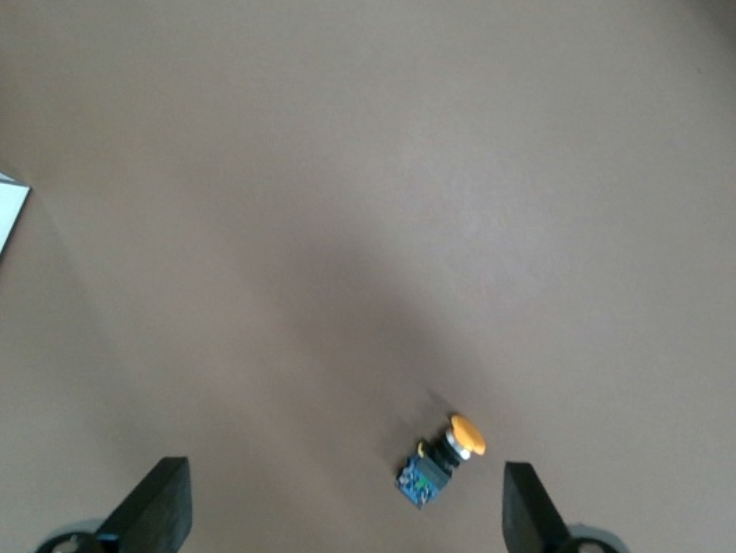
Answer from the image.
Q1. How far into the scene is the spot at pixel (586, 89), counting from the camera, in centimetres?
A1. 44.9 centimetres.

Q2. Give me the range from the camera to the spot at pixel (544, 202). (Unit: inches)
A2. 18.1 inches.

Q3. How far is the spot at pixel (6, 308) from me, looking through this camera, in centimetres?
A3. 52.7 centimetres.

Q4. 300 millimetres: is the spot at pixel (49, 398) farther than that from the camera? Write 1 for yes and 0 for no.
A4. 1

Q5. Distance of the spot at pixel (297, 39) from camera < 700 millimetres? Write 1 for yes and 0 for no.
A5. 1

